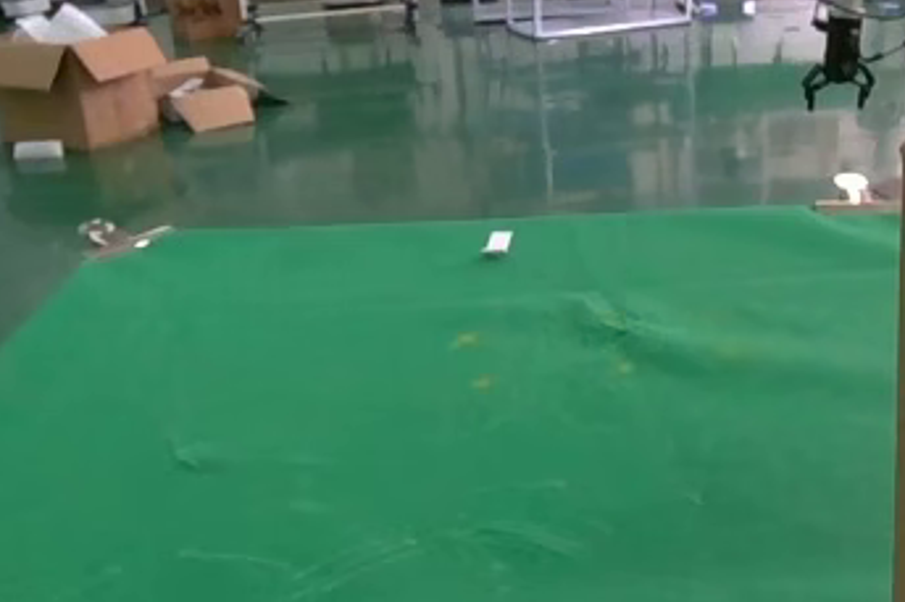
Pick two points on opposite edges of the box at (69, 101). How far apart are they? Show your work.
True size ~ 37.8 cm
Edge pixels: (66, 47), (72, 149)
Size in pixels = sqrt((72 - 66)**2 + (149 - 47)**2) = 102 px
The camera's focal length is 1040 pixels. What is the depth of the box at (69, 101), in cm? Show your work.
Distance = focal length * true size / size in pixels = 1040 * 37.8 / 102 = 385.4 cm
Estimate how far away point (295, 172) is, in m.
3.624
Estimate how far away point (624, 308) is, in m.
0.773
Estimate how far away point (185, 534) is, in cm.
55.4
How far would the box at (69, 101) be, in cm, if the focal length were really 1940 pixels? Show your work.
Distance = focal length * true size / size in pixels = 1940 * 37.8 / 102 = 718.9 cm
